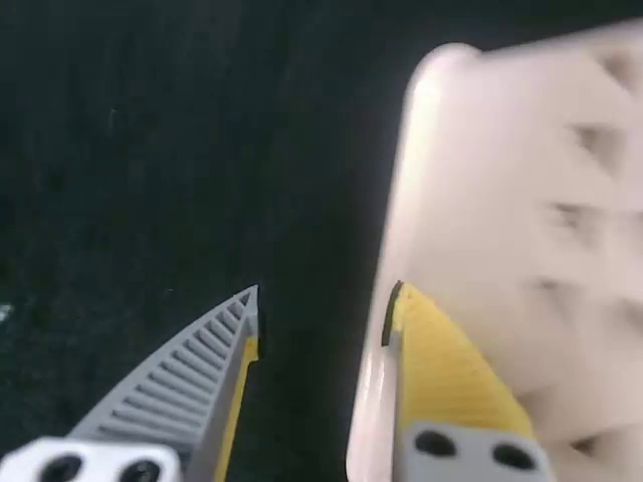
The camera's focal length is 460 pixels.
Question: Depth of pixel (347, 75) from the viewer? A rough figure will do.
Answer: Roughly 6 inches from the viewpoint.

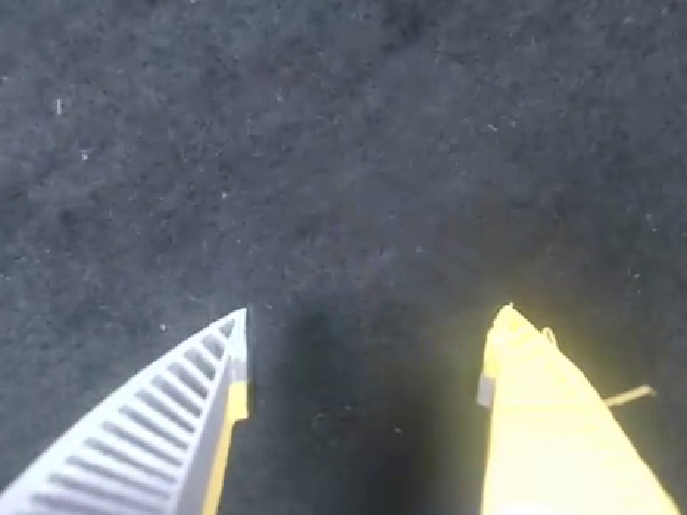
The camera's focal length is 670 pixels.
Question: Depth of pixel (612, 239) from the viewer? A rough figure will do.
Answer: Roughly 6 inches from the viewpoint.

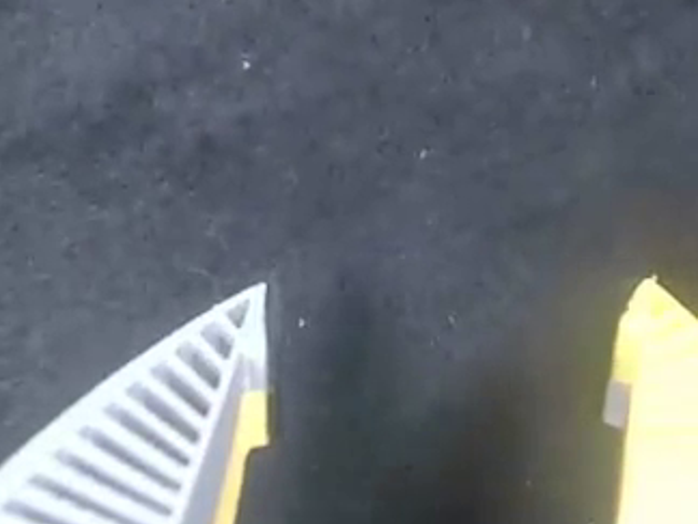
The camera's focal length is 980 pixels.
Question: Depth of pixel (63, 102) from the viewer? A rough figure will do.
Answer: Roughly 5 inches from the viewpoint.

